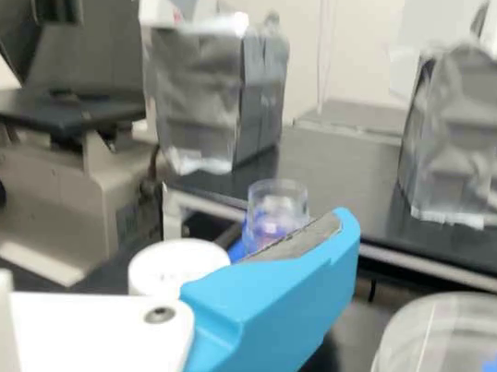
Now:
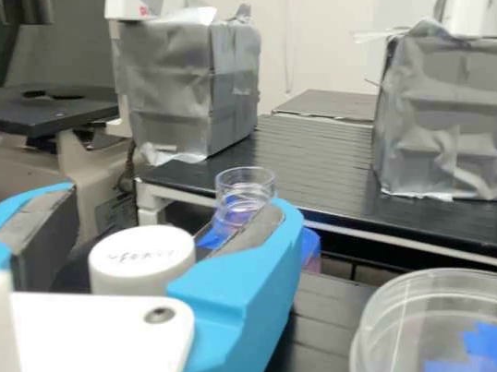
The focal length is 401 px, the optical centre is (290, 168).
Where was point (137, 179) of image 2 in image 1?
[163, 186]
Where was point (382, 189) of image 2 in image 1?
[411, 211]
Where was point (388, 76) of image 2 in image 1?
[422, 93]
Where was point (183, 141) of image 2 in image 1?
[209, 150]
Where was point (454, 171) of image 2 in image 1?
[487, 196]
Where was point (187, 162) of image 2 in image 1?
[211, 170]
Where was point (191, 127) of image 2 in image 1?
[218, 136]
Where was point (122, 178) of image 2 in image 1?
[144, 182]
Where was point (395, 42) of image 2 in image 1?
[434, 61]
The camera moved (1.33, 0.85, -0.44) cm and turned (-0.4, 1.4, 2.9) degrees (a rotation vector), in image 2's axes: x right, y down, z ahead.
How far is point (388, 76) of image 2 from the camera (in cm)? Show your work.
In image 1: (422, 93)
Lens distortion: small
Without the rotation = (422, 93) rotated by (0.4, -1.4, -2.9) degrees = (407, 84)
Disparity in x = 407 - 388 = 19 px
Pixels from centre = 407 - 290 = 117 px
Depth = (focal length × move right - pixels from centre × move ahead) / disparity = (401 × 1.33 - 117 × (-0.44)) / 19 = (533.33 - (-51.48)) / 19 = 584.81 / 19 = 30.8 cm
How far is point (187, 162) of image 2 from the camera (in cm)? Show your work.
In image 1: (211, 170)
Lens distortion: small
Without the rotation = (211, 170) rotated by (0.4, -1.4, -2.9) degrees = (201, 171)
Disparity in x = 201 - 187 = 14 px
Pixels from centre = 201 - 290 = -89 px
Depth = (focal length × move right - pixels from centre × move ahead) / disparity = (401 × 1.33 - (-89) × (-0.44)) / 14 = (533.33 - 39.16) / 14 = 494.17 / 14 = 35.3 cm
